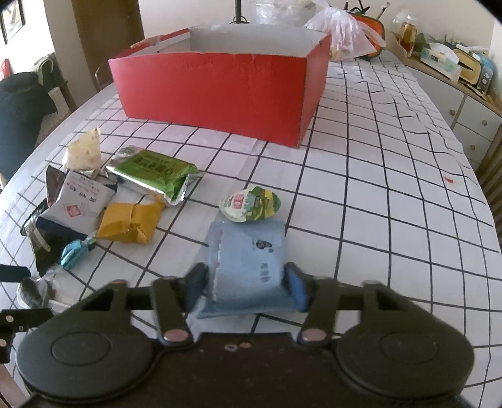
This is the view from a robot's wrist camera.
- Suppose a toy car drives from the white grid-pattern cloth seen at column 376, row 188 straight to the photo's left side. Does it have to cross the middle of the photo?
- Yes
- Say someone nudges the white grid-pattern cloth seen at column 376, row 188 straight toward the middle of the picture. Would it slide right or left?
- Left
